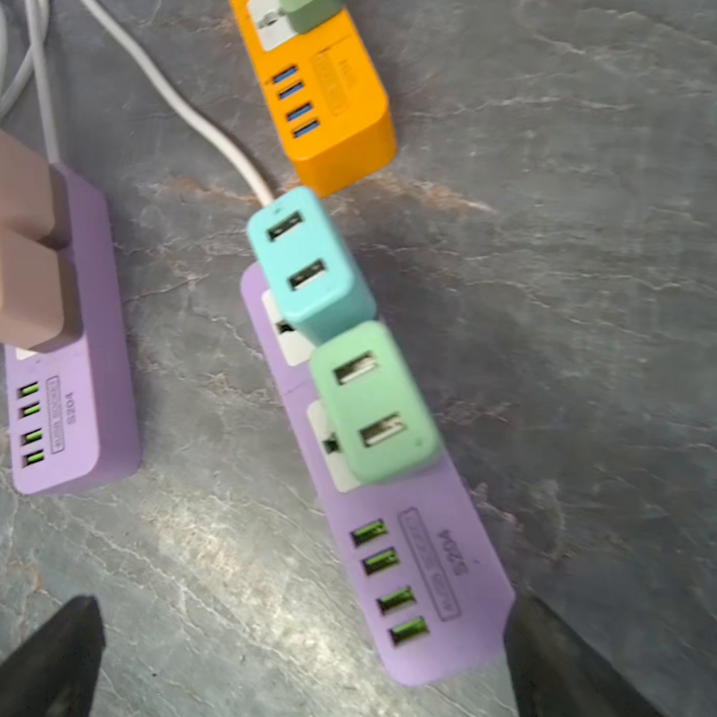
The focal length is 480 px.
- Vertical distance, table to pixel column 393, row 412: 77 mm
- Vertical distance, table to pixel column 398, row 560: 31 mm
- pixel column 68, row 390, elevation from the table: 31 mm
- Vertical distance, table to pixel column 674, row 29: 0 mm
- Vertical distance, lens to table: 209 mm
